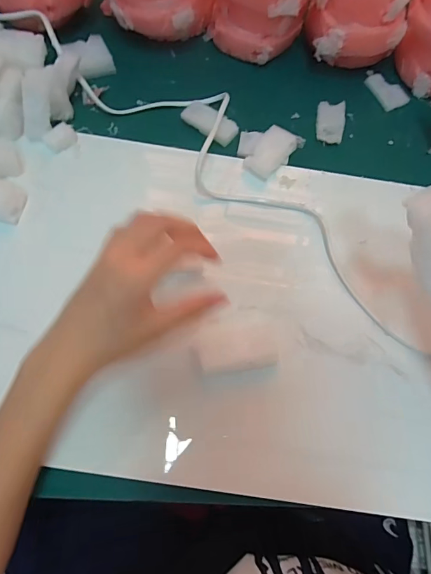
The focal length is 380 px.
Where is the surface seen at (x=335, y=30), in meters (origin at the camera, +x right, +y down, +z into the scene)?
(0.123, -0.264, 0.392)

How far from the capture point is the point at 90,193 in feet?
1.24

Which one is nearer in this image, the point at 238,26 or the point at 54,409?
the point at 54,409

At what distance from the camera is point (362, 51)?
40.2 centimetres

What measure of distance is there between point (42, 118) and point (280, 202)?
23.8 centimetres

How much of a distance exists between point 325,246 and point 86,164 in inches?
9.75

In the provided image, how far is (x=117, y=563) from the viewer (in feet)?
1.28

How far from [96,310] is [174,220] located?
0.08 metres

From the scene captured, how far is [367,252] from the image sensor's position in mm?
355

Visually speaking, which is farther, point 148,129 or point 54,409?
point 148,129

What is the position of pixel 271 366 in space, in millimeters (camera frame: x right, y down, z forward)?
(46, 65, 309)

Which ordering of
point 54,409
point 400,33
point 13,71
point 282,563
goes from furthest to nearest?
point 400,33
point 13,71
point 282,563
point 54,409

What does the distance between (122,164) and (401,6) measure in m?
0.32

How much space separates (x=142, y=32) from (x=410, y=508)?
1.683ft

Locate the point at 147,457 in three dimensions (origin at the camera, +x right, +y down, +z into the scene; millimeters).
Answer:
(-51, 128, 285)

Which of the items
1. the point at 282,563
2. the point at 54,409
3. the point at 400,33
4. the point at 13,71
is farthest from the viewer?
the point at 400,33

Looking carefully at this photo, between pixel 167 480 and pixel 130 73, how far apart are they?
0.41 m

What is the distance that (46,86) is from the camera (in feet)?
1.15

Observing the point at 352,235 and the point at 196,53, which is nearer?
the point at 352,235

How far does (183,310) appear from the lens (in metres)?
0.24

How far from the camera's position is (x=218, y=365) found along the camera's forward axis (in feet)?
0.98

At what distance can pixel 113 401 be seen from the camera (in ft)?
0.98

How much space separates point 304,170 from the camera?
0.38 meters
